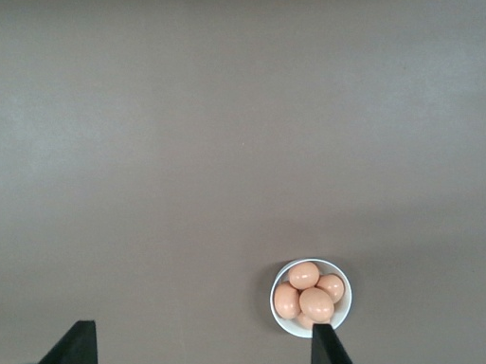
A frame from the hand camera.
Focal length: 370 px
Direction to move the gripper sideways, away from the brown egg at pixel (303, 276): left.
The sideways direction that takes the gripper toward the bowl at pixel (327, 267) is right.
